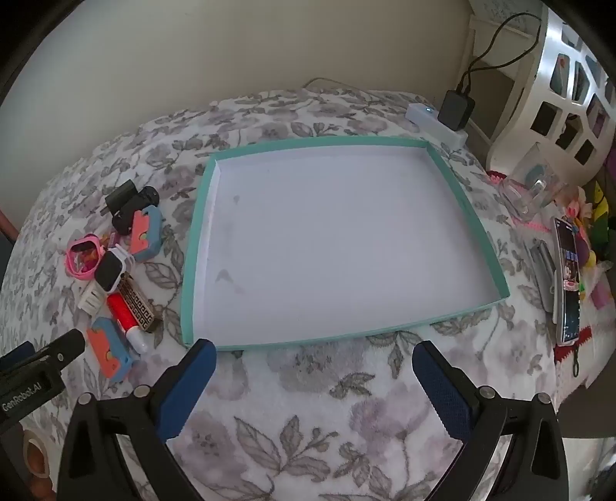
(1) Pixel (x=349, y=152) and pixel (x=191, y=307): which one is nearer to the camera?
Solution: pixel (x=191, y=307)
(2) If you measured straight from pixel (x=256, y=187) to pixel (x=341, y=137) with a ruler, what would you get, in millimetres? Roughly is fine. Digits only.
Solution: 120
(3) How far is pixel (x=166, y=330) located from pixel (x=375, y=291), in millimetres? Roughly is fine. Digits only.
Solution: 194
